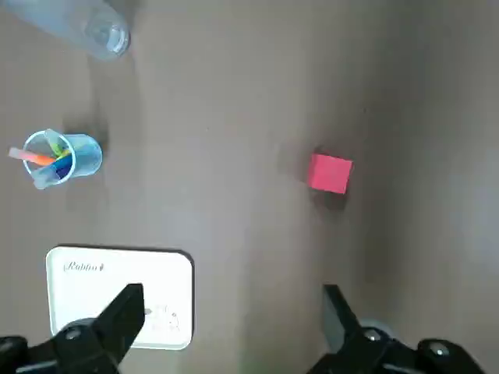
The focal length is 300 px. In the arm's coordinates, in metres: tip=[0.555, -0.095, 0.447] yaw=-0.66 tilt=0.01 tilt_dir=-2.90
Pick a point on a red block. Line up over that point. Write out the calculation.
Red block: pixel (328, 171)
Going straight down, the gripper lands at: (251, 186)
Error right in the image ≈ 0.137 m
Error up in the image ≈ 0.034 m
Image right, in the arm's axes = (cos(yaw), sin(yaw)) = (cos(-0.66), sin(-0.66)) = (0.790, -0.613)
Image up, in the arm's axes = (-sin(yaw), cos(yaw)) = (0.613, 0.790)
Move = error right * image right + error up * image up = 0.137 * (0.790, -0.613) + 0.034 * (0.613, 0.790) = (0.129, -0.057) m
Goal = tip + move = (0.555, -0.095) + (0.129, -0.057) = (0.684, -0.152) m
Distance to move = sqrt(0.129^2 + (-0.057)^2) = 0.141 m
Lined up to begin with (within 0.02 m)? 0.141 >= 0.02, so no
